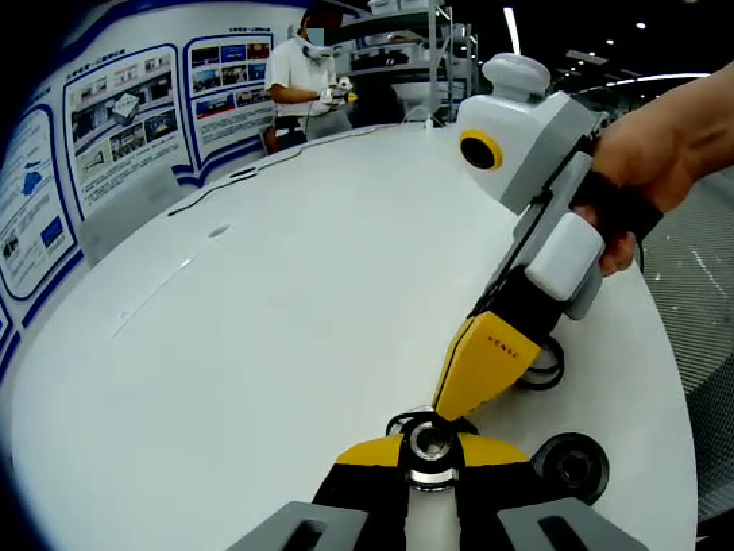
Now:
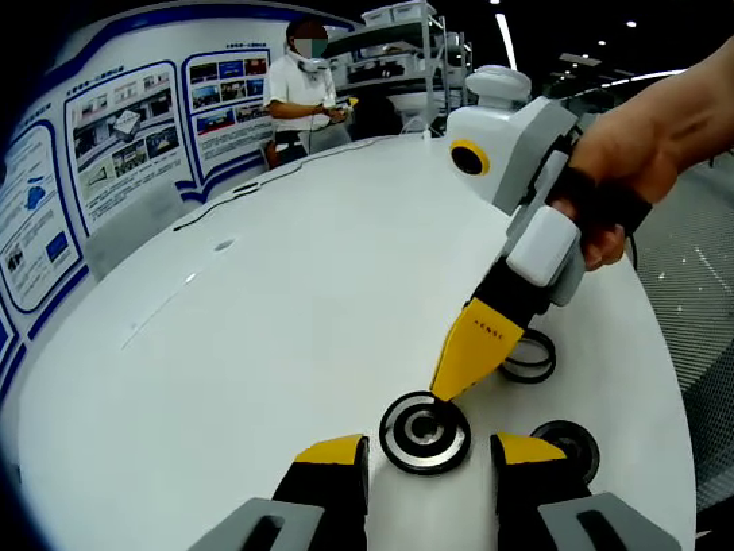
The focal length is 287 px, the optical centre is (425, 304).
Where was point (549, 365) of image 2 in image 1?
[557, 371]
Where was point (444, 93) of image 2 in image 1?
[448, 84]
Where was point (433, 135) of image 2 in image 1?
[435, 125]
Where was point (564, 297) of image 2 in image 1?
[581, 310]
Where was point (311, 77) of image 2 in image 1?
[315, 63]
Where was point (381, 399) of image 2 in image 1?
[382, 404]
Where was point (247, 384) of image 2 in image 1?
[240, 383]
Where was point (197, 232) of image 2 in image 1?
[192, 218]
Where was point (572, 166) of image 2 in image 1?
[596, 170]
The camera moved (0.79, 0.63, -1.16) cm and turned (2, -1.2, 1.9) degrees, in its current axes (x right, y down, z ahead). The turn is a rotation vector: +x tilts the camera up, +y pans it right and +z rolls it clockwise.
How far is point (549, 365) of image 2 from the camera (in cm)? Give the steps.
Match in image 1: (557, 371)
Lens distortion: too large to triangulate
Depth ≈ 18.1 cm
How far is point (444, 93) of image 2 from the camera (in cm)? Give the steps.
Match in image 1: (448, 84)
Lens distortion: too large to triangulate
Depth ≈ 234.4 cm
